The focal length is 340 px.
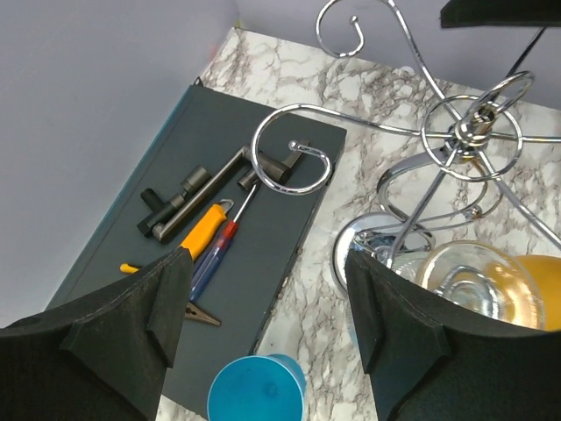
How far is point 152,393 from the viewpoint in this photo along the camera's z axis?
0.11 m

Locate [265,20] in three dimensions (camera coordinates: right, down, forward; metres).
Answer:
(-0.038, -0.402, 0.707)

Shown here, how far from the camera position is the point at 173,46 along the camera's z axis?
571mm

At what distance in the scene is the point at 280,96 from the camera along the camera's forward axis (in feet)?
2.06

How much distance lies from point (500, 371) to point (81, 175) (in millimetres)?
552

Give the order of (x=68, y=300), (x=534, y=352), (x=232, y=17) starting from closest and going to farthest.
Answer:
(x=534, y=352) < (x=68, y=300) < (x=232, y=17)

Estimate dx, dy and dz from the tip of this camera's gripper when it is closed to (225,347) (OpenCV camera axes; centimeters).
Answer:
(-6.7, 15.0, 28.5)

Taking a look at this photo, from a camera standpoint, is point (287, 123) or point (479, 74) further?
point (479, 74)

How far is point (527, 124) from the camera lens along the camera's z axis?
0.56 metres

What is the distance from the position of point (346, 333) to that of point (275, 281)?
12.1 centimetres

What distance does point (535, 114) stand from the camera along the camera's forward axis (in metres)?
0.56

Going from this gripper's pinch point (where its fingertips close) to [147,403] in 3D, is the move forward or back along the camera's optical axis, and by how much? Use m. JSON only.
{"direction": "back", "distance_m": 0.047}

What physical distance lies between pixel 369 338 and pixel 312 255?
400 millimetres

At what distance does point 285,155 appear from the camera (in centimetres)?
52.7

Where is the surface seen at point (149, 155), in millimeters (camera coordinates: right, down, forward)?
(-217, -96, 555)

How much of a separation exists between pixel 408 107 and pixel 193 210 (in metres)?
0.40

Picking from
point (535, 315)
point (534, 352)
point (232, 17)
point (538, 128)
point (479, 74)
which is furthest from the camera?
point (232, 17)

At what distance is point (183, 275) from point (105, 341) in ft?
0.20

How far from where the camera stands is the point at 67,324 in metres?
0.07

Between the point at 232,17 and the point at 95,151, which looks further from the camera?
the point at 232,17

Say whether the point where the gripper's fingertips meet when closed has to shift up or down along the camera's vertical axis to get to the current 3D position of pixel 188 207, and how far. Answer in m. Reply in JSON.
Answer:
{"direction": "up", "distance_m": 0.029}

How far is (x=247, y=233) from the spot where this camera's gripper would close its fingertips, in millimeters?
342

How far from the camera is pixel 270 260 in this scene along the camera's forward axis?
1.544 ft

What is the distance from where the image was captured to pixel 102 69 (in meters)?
0.46

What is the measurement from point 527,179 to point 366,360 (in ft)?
1.78

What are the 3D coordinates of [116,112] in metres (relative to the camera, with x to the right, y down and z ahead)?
(-0.250, -0.152, 0.509)

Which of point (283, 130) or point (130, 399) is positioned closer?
point (130, 399)
